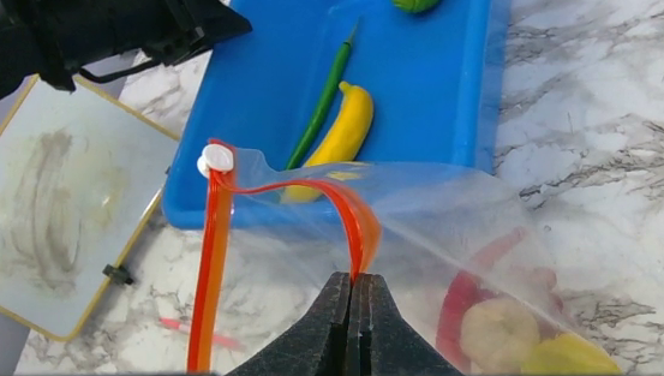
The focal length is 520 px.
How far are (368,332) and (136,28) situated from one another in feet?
1.512

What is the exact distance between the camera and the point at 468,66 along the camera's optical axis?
365 mm

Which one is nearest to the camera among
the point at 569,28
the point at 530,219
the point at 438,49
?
the point at 530,219

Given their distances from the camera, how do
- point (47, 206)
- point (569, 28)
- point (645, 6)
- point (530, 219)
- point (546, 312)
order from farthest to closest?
point (47, 206) > point (569, 28) > point (645, 6) > point (530, 219) > point (546, 312)

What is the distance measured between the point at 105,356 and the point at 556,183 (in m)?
0.568

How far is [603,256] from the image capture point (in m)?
0.375

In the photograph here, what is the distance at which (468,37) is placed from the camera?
1.239 feet

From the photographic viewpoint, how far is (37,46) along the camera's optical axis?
42.6cm

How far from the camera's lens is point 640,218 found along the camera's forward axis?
1.220 ft

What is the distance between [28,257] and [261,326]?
0.340m

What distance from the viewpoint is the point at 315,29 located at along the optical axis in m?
0.679

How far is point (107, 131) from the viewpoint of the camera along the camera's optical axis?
2.285 feet

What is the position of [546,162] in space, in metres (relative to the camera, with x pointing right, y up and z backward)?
(0.186, 0.022, -0.435)

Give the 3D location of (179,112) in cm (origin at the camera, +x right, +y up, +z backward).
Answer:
(-22.6, 11.2, -81.3)

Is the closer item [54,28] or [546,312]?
[546,312]

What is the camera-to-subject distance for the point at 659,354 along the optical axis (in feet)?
1.069

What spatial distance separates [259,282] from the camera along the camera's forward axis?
56.5 centimetres

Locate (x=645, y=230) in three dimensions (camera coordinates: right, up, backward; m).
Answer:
(0.234, -0.031, -0.366)

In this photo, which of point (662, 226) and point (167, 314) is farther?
point (167, 314)

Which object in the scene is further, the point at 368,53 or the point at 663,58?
the point at 368,53

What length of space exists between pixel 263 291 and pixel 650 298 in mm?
367

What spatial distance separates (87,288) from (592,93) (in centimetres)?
62.4

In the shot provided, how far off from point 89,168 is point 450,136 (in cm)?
46.4
